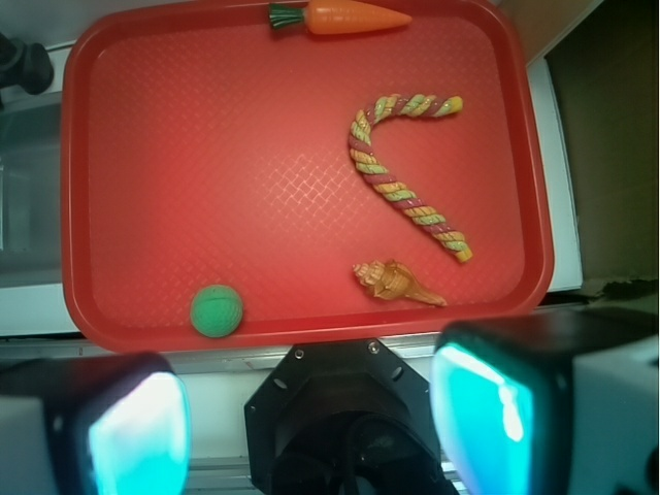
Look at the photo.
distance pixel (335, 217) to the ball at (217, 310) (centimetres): 12
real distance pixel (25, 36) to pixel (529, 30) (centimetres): 45
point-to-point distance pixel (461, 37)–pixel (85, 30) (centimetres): 34
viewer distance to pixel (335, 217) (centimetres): 27
